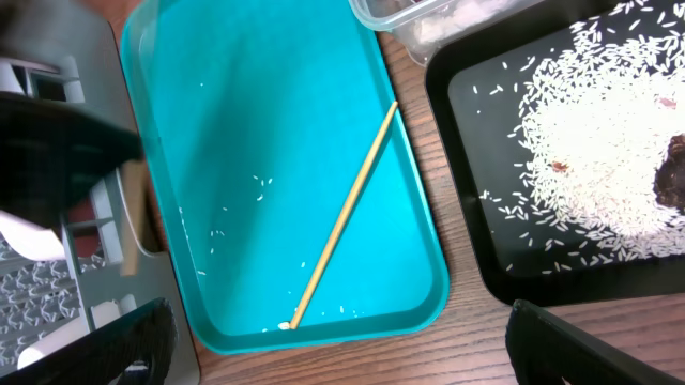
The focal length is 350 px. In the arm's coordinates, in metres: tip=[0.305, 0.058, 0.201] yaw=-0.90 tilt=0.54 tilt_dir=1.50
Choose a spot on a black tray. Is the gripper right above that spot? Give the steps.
Black tray: pixel (643, 277)
Going straight down, the gripper lands at: (444, 216)
Gap right in the image ≈ 0.129 m
Gap up in the image ≈ -0.031 m
Image right, in the arm's axes = (cos(yaw), sin(yaw)) = (cos(-0.90), sin(-0.90)) = (0.622, -0.783)
Image up, in the arm's axes = (-sin(yaw), cos(yaw)) = (0.783, 0.622)
Move = gap right × image right + gap up × image up = 0.129 × (0.622, -0.783) + (-0.031) × (0.783, 0.622) = (0.056, -0.120) m
New position = tip + move = (0.305, 0.058) + (0.056, -0.120) = (0.361, -0.062) m
Distance to move = √(0.056² + (-0.120)²) = 0.132 m
Lined up (within 0.02 m)? 0.132 ≥ 0.02, so no
